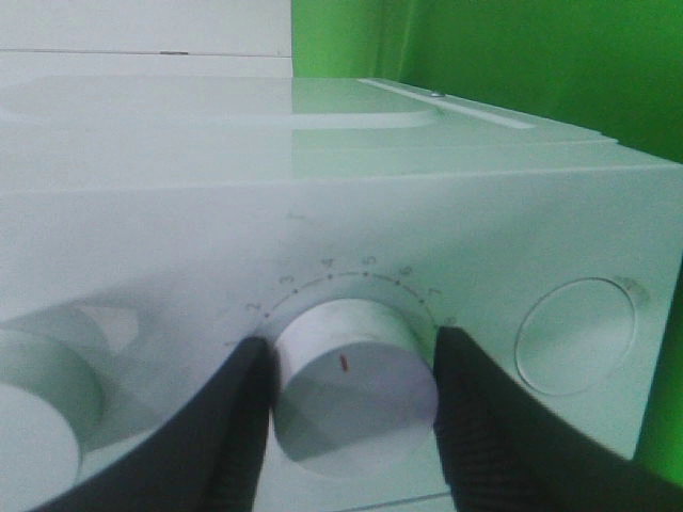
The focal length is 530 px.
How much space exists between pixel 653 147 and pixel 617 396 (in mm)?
77

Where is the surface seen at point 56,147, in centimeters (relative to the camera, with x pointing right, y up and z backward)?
(-7.2, 2.3, -13.6)

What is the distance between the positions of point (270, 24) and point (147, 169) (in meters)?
0.77

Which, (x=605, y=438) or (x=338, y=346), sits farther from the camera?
(x=605, y=438)

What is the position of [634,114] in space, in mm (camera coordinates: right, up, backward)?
(95, 40, -175)

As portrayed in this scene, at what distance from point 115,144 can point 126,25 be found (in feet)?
2.73

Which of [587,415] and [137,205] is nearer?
[137,205]

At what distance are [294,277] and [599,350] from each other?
86 mm

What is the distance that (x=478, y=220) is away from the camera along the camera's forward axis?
4.89 inches

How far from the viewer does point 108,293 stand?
11.3 cm

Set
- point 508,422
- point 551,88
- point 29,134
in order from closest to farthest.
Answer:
point 508,422 → point 29,134 → point 551,88

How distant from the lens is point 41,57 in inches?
34.89

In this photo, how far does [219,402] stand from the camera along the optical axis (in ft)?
0.30

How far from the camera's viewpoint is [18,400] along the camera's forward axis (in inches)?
3.93

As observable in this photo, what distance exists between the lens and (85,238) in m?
0.11

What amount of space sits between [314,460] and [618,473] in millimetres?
67

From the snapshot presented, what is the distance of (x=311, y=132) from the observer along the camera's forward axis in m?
0.17

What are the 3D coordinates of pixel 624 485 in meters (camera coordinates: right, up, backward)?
(0.035, -0.031, -0.067)

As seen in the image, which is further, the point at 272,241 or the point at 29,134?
the point at 29,134

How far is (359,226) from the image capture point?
0.12 metres

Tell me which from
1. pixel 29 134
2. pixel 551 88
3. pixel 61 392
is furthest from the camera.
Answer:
pixel 551 88

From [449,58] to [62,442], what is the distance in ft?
0.89

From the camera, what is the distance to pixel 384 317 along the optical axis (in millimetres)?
120
